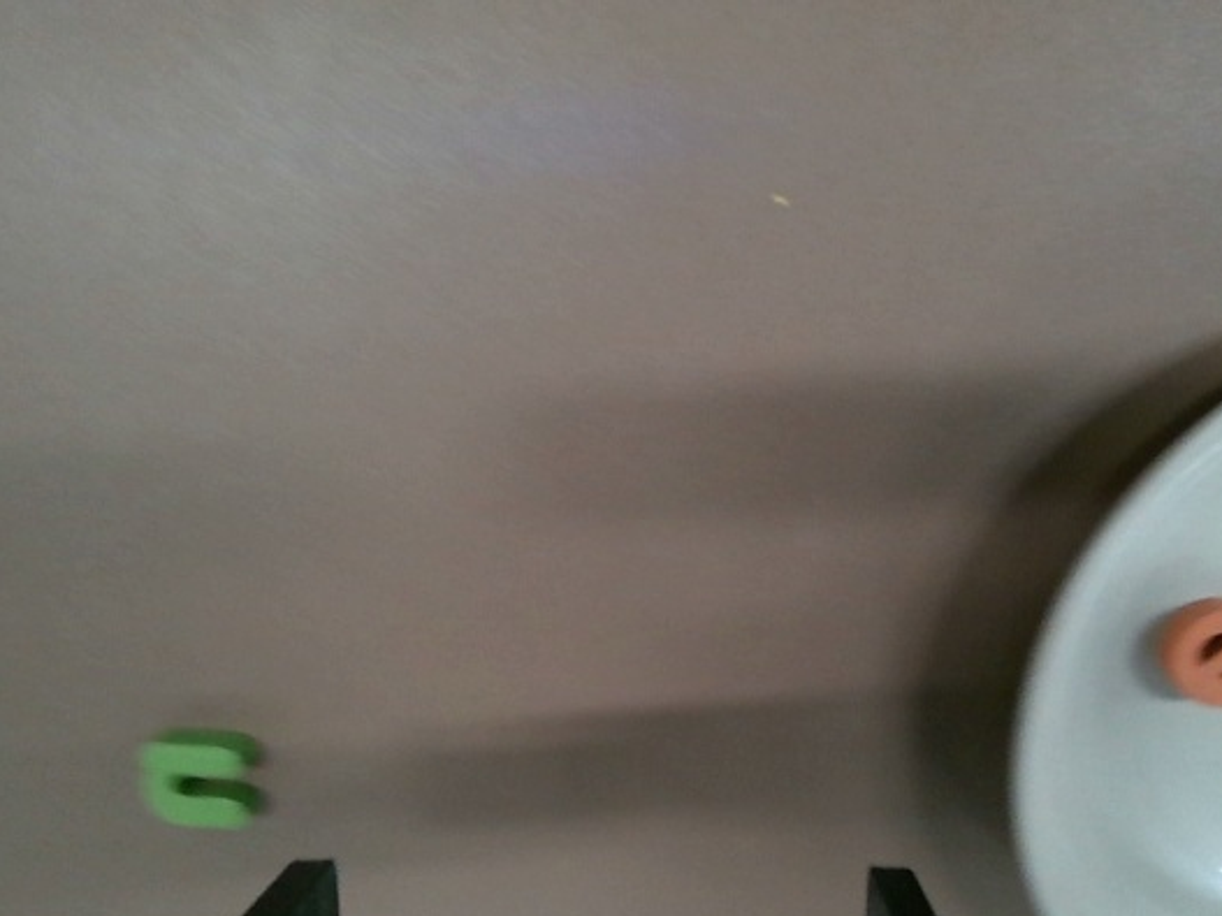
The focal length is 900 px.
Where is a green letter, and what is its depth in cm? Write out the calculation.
Location: (207, 778)
Edge pixels: (201, 729), (201, 829)
Span in pixels = 829 - 729 = 100 px
True span ≈ 2.6 cm
Distance = focal length * true span / span in pixels = 900 * 2.6 / 100 = 23.4 cm
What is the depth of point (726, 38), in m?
0.184
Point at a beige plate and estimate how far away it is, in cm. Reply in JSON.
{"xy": [1128, 861], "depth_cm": 23.2}
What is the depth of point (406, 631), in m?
0.221
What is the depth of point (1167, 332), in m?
0.202
